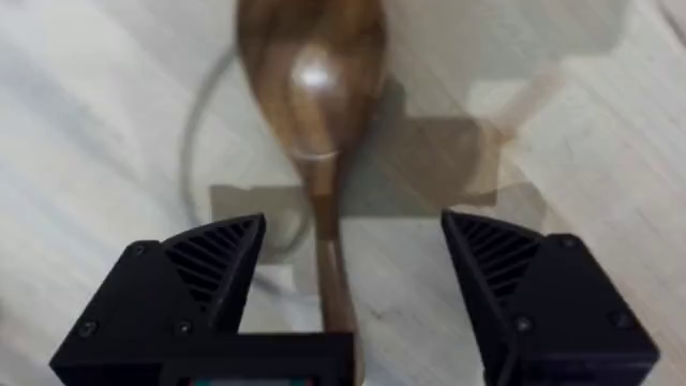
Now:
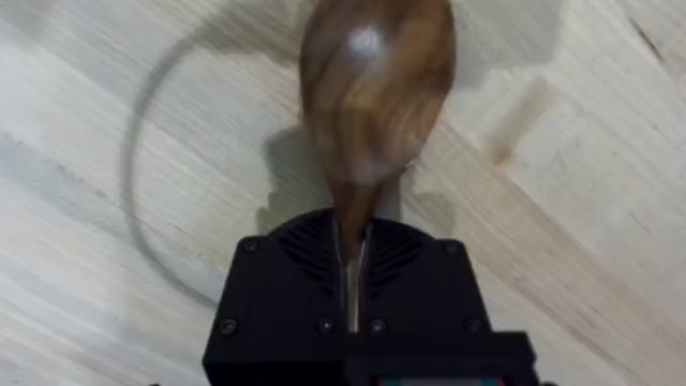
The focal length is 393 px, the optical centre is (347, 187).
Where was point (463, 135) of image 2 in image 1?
[467, 112]
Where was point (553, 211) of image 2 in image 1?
[555, 200]
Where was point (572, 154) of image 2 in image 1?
[581, 142]
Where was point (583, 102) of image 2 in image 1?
[597, 88]
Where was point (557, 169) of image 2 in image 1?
[563, 156]
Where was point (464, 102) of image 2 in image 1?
[471, 77]
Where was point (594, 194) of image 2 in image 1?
[600, 186]
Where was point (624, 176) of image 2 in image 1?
[635, 170]
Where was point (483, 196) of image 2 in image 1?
[483, 177]
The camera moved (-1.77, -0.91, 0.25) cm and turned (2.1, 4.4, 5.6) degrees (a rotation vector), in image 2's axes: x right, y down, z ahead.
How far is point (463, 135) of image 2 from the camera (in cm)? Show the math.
Match in image 1: (467, 112)
Lens distortion: small
Corrected for the turn = (467, 112) rotated by (-2.1, -4.4, -5.6) degrees = (427, 119)
Disparity in x = 427 − 463 = -36 px
Pixels from centre = 427 − 347 = 80 px
Depth = (focal length × move right − pixels from centre × move ahead) ÷ disparity = (393 × (-1.77) − 80 × 0.25) ÷ (-36) = (-695.61 − 20) ÷ (-36) = -715.61 ÷ (-36) = 19.9 cm
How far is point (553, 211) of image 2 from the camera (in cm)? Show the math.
Match in image 1: (555, 200)
Lens distortion: small
Corrected for the turn = (555, 200) rotated by (-2.1, -4.4, -5.6) degrees = (519, 195)
Disparity in x = 519 − 553 = -34 px
Pixels from centre = 519 − 347 = 172 px
Depth = (focal length × move right − pixels from centre × move ahead) ÷ disparity = (393 × (-1.77) − 172 × 0.25) ÷ (-34) = (-695.61 − 43) ÷ (-34) = -738.61 ÷ (-34) = 21.7 cm
